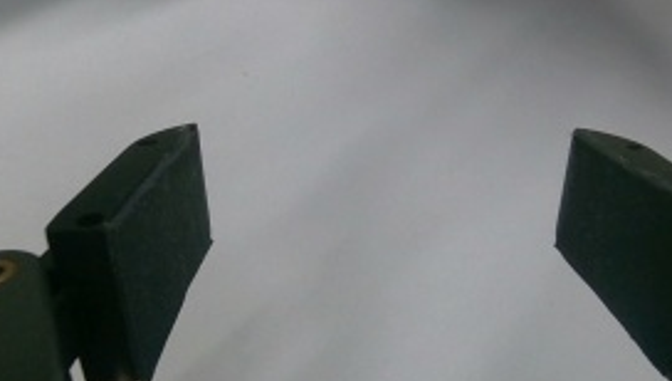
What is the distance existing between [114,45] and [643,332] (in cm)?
18.3

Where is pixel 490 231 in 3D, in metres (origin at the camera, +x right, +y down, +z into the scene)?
(0.053, 0.014, 0.184)

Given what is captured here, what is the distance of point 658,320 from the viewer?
82 mm

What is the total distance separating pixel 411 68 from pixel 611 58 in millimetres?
99

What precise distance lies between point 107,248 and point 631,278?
81 mm

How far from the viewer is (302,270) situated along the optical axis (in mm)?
165

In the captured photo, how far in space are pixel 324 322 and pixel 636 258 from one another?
94 mm

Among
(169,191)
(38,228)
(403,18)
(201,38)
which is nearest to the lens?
(169,191)

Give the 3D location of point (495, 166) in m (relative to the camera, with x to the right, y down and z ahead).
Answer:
(0.059, -0.009, 0.197)

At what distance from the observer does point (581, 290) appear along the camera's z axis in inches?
7.07

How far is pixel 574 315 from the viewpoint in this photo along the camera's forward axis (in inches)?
6.89

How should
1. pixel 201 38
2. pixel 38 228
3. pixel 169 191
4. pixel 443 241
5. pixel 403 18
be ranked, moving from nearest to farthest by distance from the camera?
pixel 169 191 → pixel 38 228 → pixel 443 241 → pixel 201 38 → pixel 403 18

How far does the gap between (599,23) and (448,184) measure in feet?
0.418

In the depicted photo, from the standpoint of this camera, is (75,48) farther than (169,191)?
Yes

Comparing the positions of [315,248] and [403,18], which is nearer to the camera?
[315,248]

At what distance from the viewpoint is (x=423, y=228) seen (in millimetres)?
180

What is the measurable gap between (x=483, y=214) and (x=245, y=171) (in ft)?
0.272

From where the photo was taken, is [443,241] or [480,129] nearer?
[443,241]

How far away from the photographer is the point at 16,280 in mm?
70

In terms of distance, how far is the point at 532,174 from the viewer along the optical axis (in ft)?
0.652

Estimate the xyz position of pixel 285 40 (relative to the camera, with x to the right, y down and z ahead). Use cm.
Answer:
(-2.0, -5.8, 20.8)

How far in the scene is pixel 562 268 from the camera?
182mm

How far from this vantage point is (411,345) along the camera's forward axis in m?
0.161
